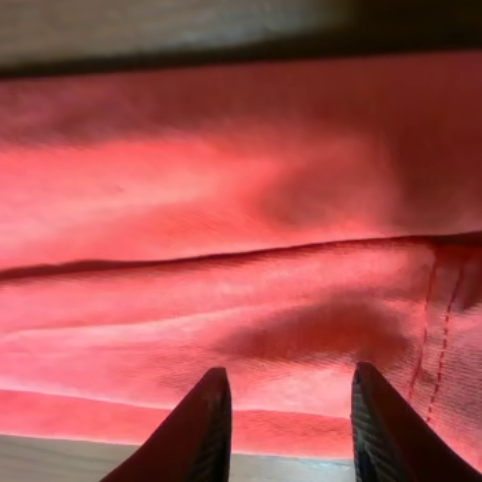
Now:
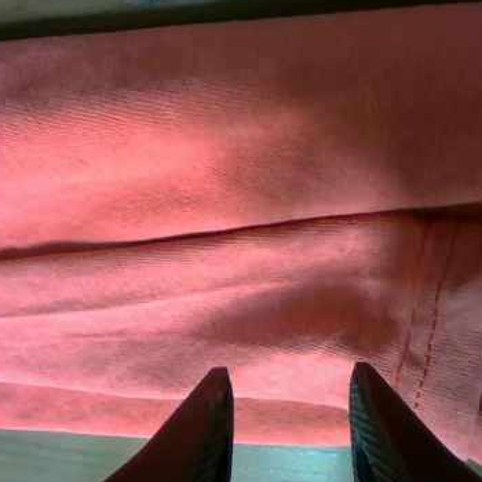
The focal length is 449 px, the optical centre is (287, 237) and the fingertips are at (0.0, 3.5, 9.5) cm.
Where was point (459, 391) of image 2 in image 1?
[468, 407]
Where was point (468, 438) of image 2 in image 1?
[478, 451]
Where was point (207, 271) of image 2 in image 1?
[229, 290]
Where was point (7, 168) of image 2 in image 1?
[48, 193]
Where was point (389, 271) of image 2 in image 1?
[402, 293]
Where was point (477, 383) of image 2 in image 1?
out of view
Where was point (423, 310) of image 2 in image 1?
[434, 329]
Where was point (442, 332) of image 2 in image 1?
[452, 351]
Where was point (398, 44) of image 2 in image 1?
[413, 90]
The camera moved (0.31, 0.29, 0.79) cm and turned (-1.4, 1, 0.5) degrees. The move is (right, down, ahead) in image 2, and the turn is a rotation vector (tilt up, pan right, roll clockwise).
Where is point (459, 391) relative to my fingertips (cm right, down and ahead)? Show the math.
In image 1: (468, 407)
Lens distortion: small
Corrected for the turn = (468, 407) rotated by (1.4, -1, -0.5) degrees = (459, 392)
Shift in y = 392 - 391 = 1 px, too small to triangulate
Depth by eye ≈ 9.9 cm
Right of the camera = (x - centre x) * depth / focal length = (459 - 287) * 9.9 / 449 = 3.8 cm
Down from the camera = (y - centre y) * depth / focal length = (391 - 237) * 9.9 / 449 = 3.4 cm
From the fingertips = (right, down, depth) - fingertips = (3.8, 3.4, 9.9) - (0.0, 3.5, 9.5) = (3.8, -0.1, 0.4) cm
Between the fingers? maybe
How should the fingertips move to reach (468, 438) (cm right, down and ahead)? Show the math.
In image 1: (478, 451)
Lens distortion: small
Corrected for the turn = (478, 451) rotated by (1.4, -1, -0.5) degrees = (469, 435)
Shift in y = 435 - 438 = -3 px, too small to triangulate
Depth by eye ≈ 10.0 cm
Right of the camera = (x - centre x) * depth / focal length = (468 - 287) * 10.0 / 449 = 4.0 cm
Down from the camera = (y - centre y) * depth / focal length = (438 - 237) * 10.0 / 449 = 4.5 cm
From the fingertips = (right, down, depth) - fingertips = (4.0, 4.5, 10.0) - (0.0, 3.5, 9.5) = (4.0, 1.0, 0.5) cm
Between the fingers? maybe
